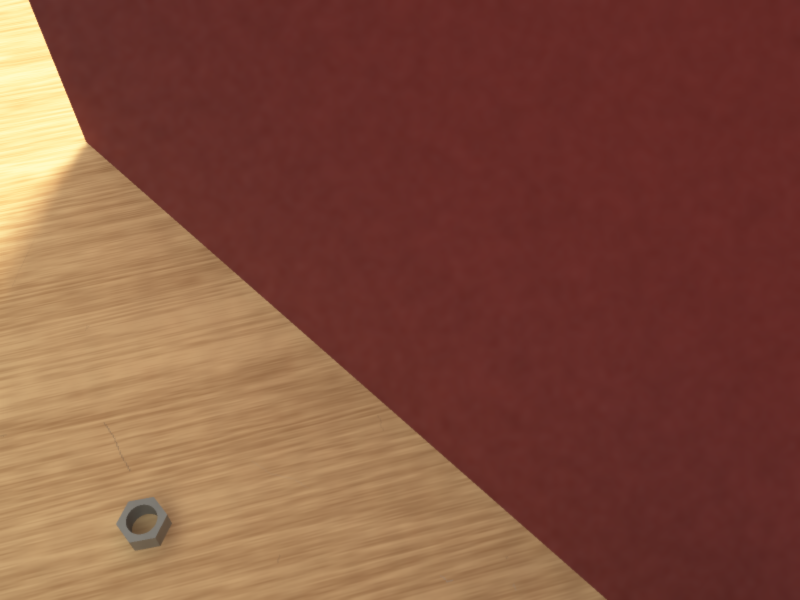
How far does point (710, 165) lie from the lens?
3.91 inches

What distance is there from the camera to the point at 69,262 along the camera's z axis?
249mm

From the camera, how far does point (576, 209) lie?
12.1 cm

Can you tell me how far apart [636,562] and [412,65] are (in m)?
0.10

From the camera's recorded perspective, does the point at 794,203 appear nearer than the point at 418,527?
Yes

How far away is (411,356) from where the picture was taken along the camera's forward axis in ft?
0.63

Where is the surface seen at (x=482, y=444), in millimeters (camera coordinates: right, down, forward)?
(17, 30, 192)

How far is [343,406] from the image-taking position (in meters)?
0.22

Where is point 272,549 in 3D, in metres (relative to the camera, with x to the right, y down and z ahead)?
(-0.028, 0.055, 0.201)

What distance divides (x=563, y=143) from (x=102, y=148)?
7.41 inches

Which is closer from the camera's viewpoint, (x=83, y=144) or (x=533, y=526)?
(x=533, y=526)

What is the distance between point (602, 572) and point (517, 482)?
25 mm

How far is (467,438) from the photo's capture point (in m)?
0.20

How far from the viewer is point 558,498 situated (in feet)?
0.59

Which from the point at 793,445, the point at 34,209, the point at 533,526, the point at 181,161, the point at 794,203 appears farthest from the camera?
the point at 34,209

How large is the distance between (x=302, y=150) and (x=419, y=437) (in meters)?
0.08

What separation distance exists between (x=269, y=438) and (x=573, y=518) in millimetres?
75

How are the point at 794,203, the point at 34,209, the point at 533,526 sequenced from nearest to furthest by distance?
1. the point at 794,203
2. the point at 533,526
3. the point at 34,209

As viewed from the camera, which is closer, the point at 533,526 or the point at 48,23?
the point at 533,526

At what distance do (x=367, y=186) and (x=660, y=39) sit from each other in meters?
0.07

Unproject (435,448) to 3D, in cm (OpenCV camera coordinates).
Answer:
(0.8, 3.5, 21.4)

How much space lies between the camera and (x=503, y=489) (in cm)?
19.9

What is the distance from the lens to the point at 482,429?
18.8 centimetres
